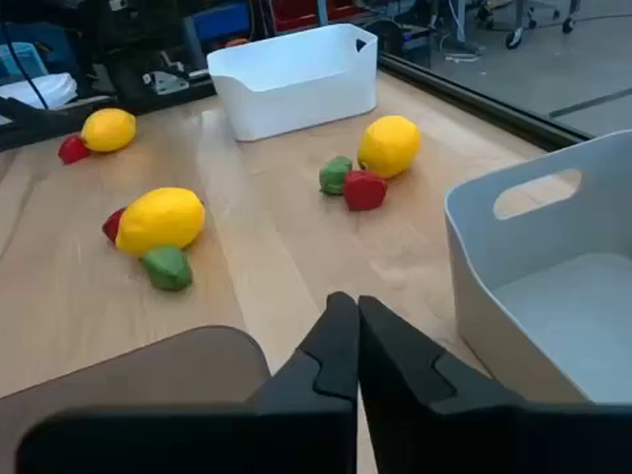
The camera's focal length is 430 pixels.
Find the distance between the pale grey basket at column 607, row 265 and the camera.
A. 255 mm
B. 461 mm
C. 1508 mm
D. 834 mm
A
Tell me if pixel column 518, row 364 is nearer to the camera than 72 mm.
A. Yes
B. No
B
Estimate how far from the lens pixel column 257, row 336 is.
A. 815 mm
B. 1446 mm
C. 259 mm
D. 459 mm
C
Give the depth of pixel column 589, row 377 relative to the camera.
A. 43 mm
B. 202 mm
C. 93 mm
B
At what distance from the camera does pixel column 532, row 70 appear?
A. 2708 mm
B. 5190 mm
A
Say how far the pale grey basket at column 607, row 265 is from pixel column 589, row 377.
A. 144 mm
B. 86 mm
B
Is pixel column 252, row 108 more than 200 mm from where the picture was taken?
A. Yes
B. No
A
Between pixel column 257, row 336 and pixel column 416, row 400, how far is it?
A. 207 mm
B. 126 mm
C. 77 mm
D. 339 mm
A
